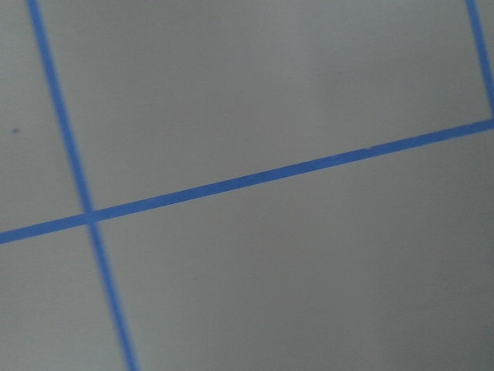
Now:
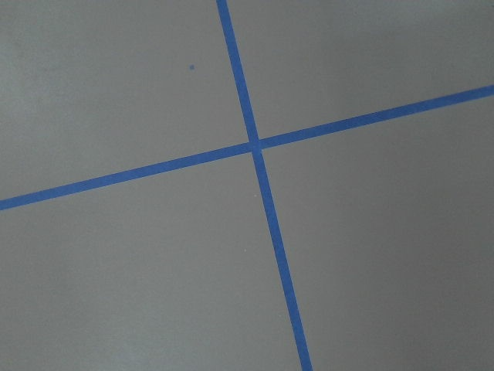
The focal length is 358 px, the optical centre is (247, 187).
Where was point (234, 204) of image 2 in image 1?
[22, 292]
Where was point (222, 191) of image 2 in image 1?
[9, 278]
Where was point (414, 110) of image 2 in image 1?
[223, 190]
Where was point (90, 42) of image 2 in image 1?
out of view
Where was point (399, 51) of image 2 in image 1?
[207, 126]
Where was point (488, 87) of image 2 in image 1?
[300, 167]
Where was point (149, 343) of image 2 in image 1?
out of view
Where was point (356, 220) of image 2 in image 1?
[160, 308]
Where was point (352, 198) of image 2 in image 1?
[155, 284]
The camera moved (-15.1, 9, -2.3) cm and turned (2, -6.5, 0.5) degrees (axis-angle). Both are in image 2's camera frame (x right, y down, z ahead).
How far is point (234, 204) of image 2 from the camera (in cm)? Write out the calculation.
In image 1: (22, 292)
Lens distortion: small
Without the rotation = (22, 292) rotated by (-2, 6.5, -0.5) degrees = (74, 301)
Parallax in x = 74 - 234 = -160 px
Pixels from centre = 74 - 247 = -173 px
Depth = (focal length * move right - pixels from centre * move ahead) / parallax = (358 * (-15.1) - (-173) * (-2.3)) / (-160) = (-5405.8 - 397.9) / (-160) = -5803.7 / (-160) = 36.3 cm
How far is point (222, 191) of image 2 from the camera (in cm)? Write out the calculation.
In image 1: (9, 278)
Lens distortion: small
Without the rotation = (9, 278) rotated by (-2, 6.5, -0.5) degrees = (63, 287)
Parallax in x = 63 - 222 = -159 px
Pixels from centre = 63 - 247 = -184 px
Depth = (focal length * move right - pixels from centre * move ahead) / parallax = (358 * (-15.1) - (-184) * (-2.3)) / (-159) = (-5405.8 - 423.2) / (-159) = -5829 / (-159) = 36.7 cm
